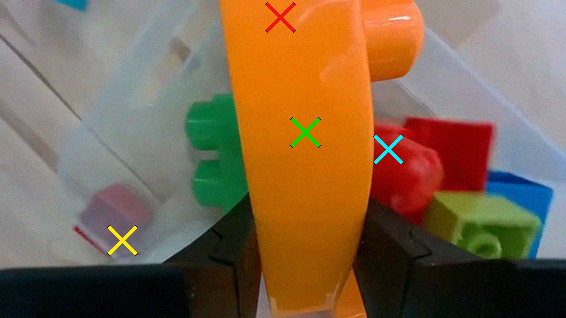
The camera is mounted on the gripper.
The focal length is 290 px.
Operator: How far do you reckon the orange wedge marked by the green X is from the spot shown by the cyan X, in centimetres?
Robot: Measured point to point, the orange wedge marked by the green X and the spot shown by the cyan X are 5.3 cm apart.
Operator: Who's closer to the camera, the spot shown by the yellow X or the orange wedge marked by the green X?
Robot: Of the spot shown by the yellow X and the orange wedge marked by the green X, the one in front from the camera's view is the orange wedge marked by the green X.
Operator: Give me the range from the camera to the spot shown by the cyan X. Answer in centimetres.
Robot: The range from the camera to the spot shown by the cyan X is 11.6 cm.
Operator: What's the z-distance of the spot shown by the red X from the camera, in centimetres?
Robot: The estimated depth of the spot shown by the red X from the camera is 7.2 cm.
